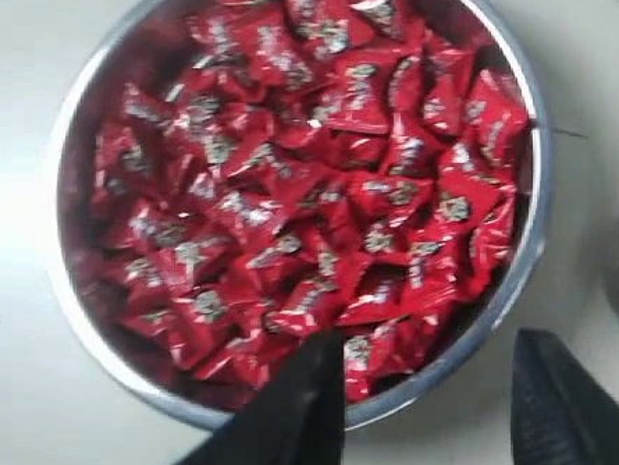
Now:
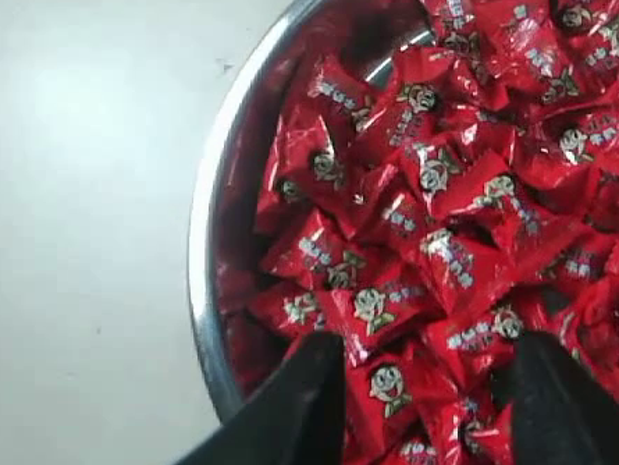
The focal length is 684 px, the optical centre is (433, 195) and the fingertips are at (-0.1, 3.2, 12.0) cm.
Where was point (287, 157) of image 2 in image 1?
[107, 161]
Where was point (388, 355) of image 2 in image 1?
[208, 284]
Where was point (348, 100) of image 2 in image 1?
[153, 116]
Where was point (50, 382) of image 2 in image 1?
out of view
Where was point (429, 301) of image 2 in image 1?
[234, 243]
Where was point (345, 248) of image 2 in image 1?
[165, 219]
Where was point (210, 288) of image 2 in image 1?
[67, 266]
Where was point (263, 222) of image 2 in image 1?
[97, 210]
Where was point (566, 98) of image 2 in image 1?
[303, 84]
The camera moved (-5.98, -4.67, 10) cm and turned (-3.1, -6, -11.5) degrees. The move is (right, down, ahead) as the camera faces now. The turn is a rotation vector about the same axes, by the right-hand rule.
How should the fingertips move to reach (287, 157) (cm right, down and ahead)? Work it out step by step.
Match in image 1: (107, 161)
Lens distortion: small
With the camera's turn undone = (107, 161) rotated by (3.1, 6, 11.5) degrees = (205, 71)
Parallax in y = 71 - 157 = -86 px
Pixels from centre = 71 - 195 = -124 px
Depth = (focal length * move down - pixels from centre * move ahead) / parallax = (684 * (-4.67) - (-124) * 10) / (-86) = (-3194.28 - (-1240)) / (-86) = -1954.28 / (-86) = 22.7 cm
Right of the camera = (x - centre x) * depth / focal length = (287 - 433) * 22.7 / 684 = -4.8 cm
Down from the camera = (y - centre y) * depth / focal length = (157 - 195) * 22.7 / 684 = -1.3 cm
From the fingertips = (right, down, depth) - fingertips = (-4.8, -1.3, 22.7) - (-0.1, 3.2, 12.0) = (-4.7, -4.5, 10.7) cm
If I closed now, would that point be between the fingertips? no
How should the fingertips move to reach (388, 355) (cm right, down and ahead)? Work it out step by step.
Match in image 1: (208, 284)
Lens distortion: small
With the camera's turn undone = (208, 284) rotated by (3.1, 6, 11.5) degrees = (276, 207)
Parallax in y = 207 - 355 = -148 px
Pixels from centre = 207 - 195 = 12 px
Depth = (focal length * move down - pixels from centre * move ahead) / parallax = (684 * (-4.67) - 12 * 10) / (-148) = (-3194.28 - 120) / (-148) = -3314.28 / (-148) = 22.4 cm
Right of the camera = (x - centre x) * depth / focal length = (388 - 433) * 22.4 / 684 = -1.5 cm
Down from the camera = (y - centre y) * depth / focal length = (355 - 195) * 22.4 / 684 = 5.2 cm
From the fingertips = (right, down, depth) - fingertips = (-1.5, 5.2, 22.4) - (-0.1, 3.2, 12.0) = (-1.4, 2.0, 10.4) cm
If I closed now, would that point be between the fingertips? no
